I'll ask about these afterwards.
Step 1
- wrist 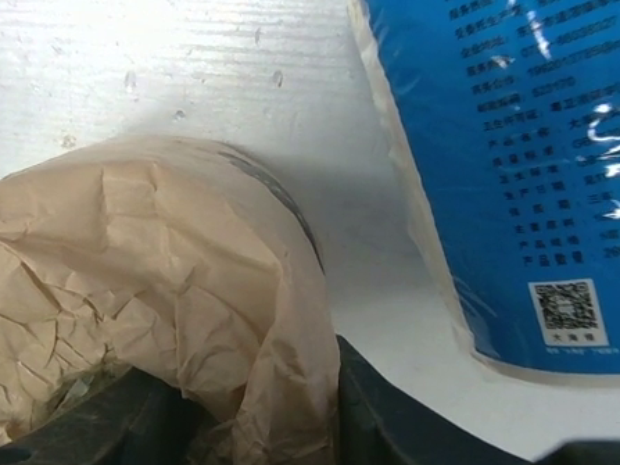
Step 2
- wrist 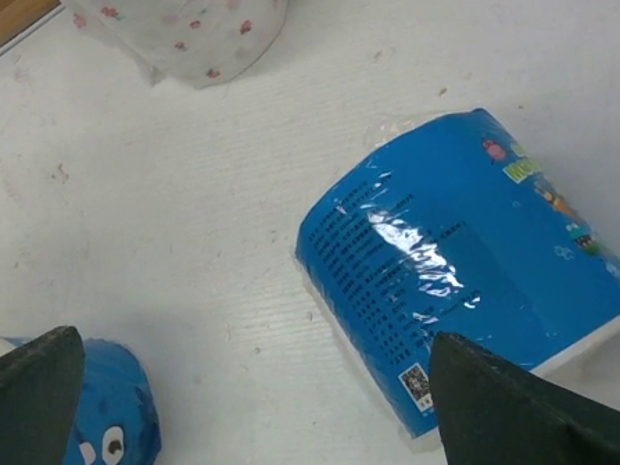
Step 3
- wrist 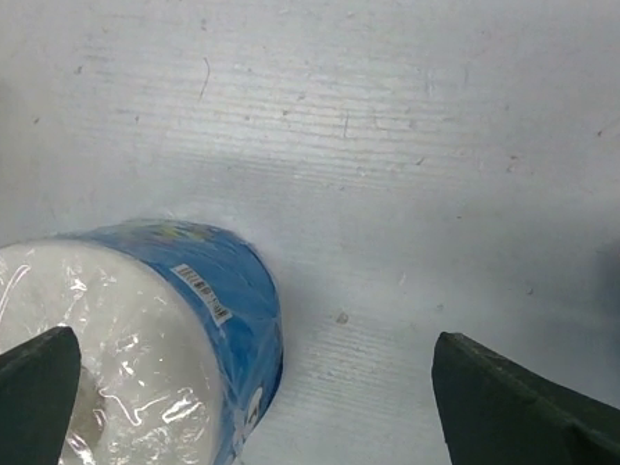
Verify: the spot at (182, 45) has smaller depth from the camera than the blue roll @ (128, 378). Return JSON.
{"answer": false}
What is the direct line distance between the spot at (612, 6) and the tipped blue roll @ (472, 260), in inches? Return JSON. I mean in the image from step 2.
{"answer_in": 8}
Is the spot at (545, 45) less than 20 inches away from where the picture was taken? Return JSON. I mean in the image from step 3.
{"answer": true}
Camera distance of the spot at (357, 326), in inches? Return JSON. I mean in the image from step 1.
{"answer_in": 9}
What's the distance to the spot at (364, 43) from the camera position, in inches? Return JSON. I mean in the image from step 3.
{"answer_in": 10}
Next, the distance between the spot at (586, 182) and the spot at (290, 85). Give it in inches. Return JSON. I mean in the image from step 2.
{"answer_in": 7}
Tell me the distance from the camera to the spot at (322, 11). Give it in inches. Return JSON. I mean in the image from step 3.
{"answer_in": 11}
